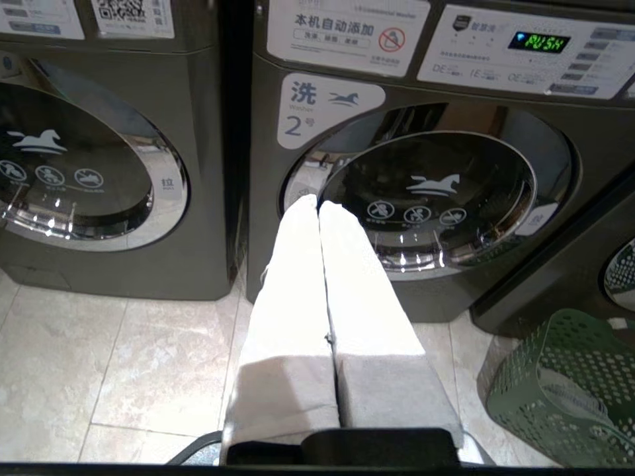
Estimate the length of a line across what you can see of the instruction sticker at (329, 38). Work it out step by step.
True size ≈ 19.3 cm
Endpoints: (267, 38), (418, 38)
Size in pixels = 418 - 267 = 151 px
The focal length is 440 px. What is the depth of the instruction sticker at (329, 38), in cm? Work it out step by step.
Distance = focal length × true size / size in pixels = 440 × 19.3 / 151 = 56.2 cm
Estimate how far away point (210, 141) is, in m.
0.78
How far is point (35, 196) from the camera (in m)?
0.91
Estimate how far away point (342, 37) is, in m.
0.56
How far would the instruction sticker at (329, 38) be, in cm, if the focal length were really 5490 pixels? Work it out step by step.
Distance = focal length × true size / size in pixels = 5490 × 19.3 / 151 = 701.7 cm
